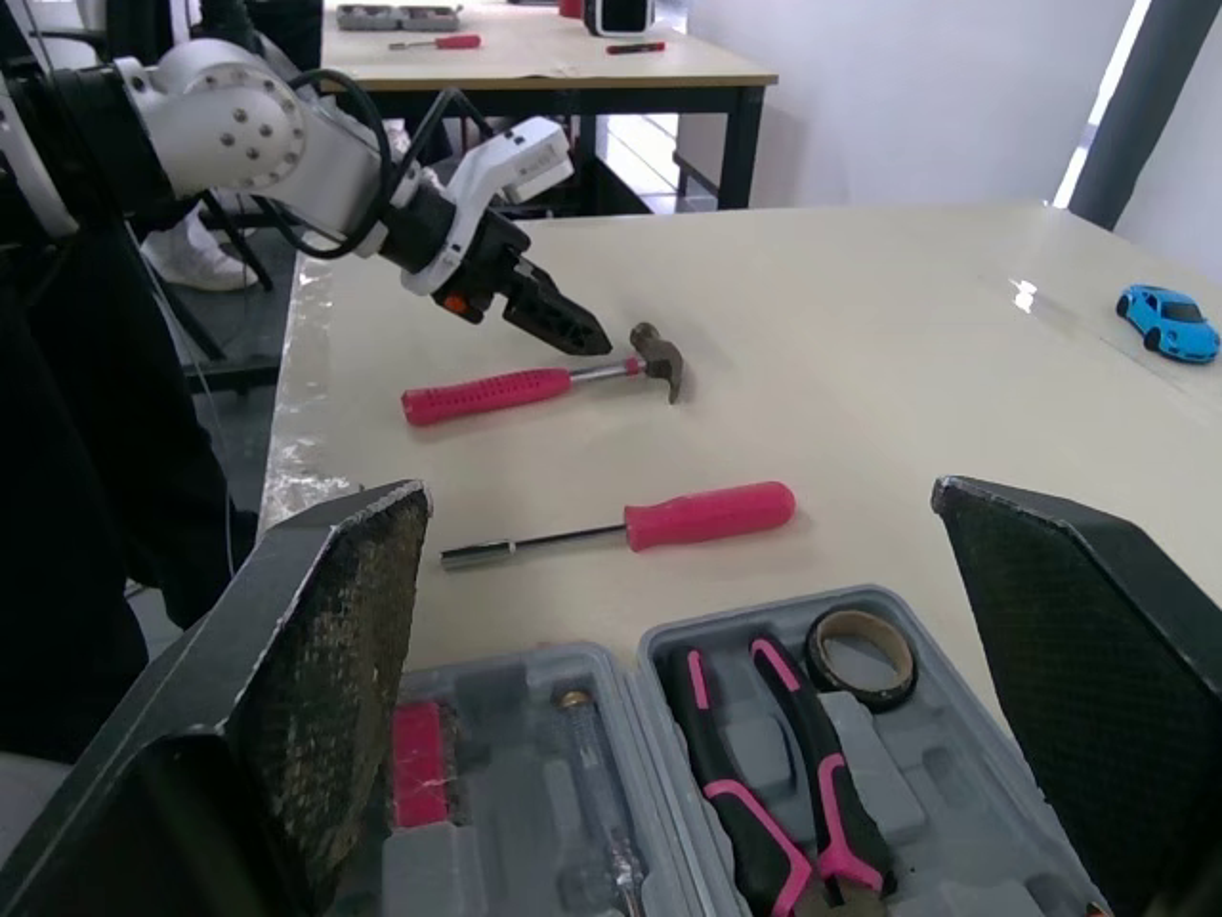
Operator: Turning the image 90 degrees clockwise, in which half would the tape roll land, bottom or top?
Robot: Bottom.
Operator: If you ran np.flipud on the photo, which side would the tape roll appear on, right or left?
Robot: Right.
